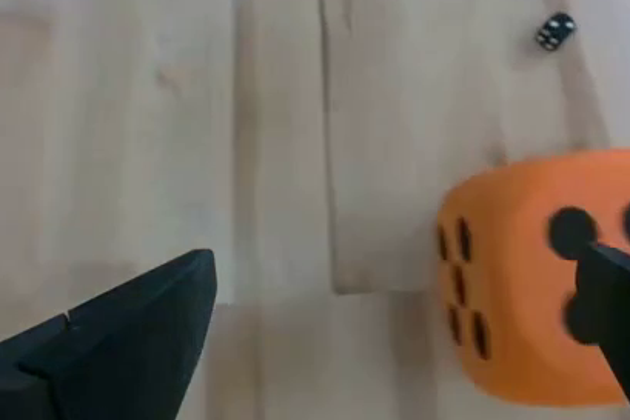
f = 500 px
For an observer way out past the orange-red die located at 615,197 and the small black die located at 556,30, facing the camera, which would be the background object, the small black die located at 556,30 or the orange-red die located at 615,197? the orange-red die
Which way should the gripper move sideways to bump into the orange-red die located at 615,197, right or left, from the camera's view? right
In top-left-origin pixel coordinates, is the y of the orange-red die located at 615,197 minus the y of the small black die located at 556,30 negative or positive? positive
